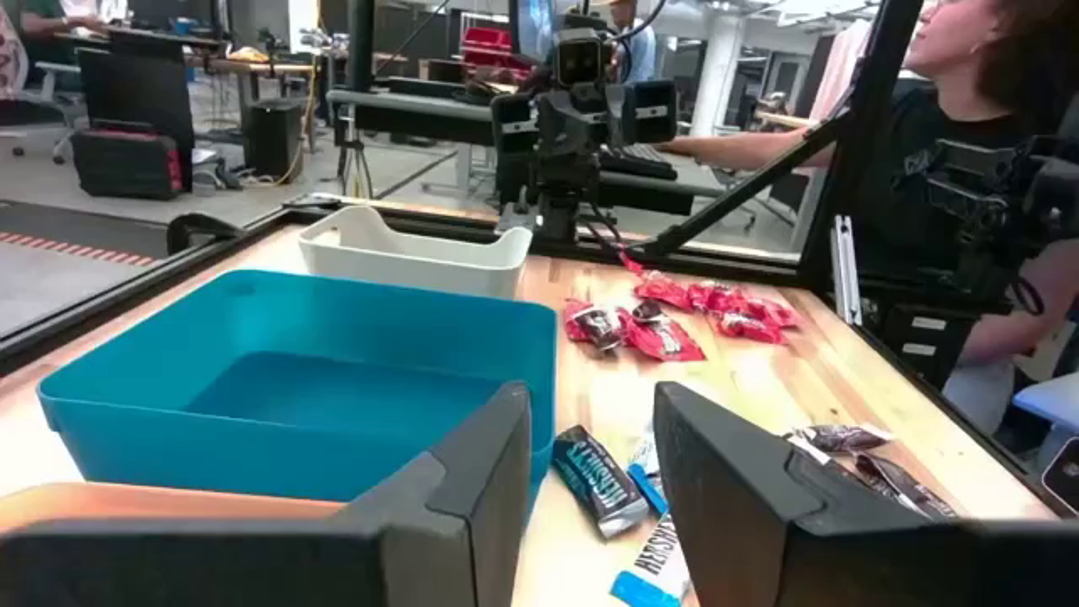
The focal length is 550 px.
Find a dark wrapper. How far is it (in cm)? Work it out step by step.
Position in the image: (597, 481)
Edge pixels: (575, 496), (617, 465)
Span in the image = sqrt((617 - 575)^2 + (496 - 465)^2) = 52 px
Real span ≈ 3.1 cm
Distance from the camera = focal length * real span / span in the image = 550 * 3.1 / 52 = 32.8 cm
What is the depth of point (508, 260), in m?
0.569
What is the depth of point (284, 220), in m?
0.719
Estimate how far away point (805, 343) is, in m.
0.584
